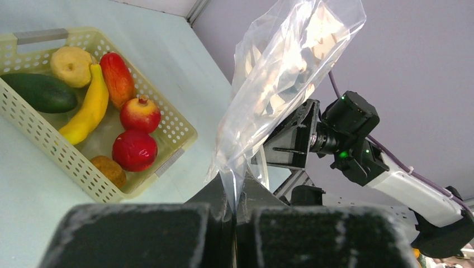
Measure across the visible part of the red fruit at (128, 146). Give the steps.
True size ~ 7.0 cm
Edge pixels: (116, 138), (152, 162)
Size in the image = sqrt((152 - 116)**2 + (162 - 138)**2) = 43 px
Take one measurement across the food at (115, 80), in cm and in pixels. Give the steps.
True size ~ 4.6 cm
Edge pixels: (106, 83), (131, 76)
Size in the image = sqrt((131 - 106)**2 + (83 - 76)**2) = 26 px
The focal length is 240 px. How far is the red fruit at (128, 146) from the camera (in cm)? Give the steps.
Distance = focal length * true size / size in the image = 240 * 7.0 / 43 = 39.1 cm
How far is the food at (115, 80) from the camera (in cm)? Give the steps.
Distance = focal length * true size / size in the image = 240 * 4.6 / 26 = 42.5 cm
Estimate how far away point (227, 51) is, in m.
0.916
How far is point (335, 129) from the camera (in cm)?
39.5
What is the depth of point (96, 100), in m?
0.422
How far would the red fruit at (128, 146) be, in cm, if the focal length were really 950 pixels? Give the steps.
Distance = focal length * true size / size in the image = 950 * 7.0 / 43 = 154.7 cm
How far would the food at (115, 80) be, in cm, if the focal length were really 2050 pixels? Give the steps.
Distance = focal length * true size / size in the image = 2050 * 4.6 / 26 = 362.7 cm
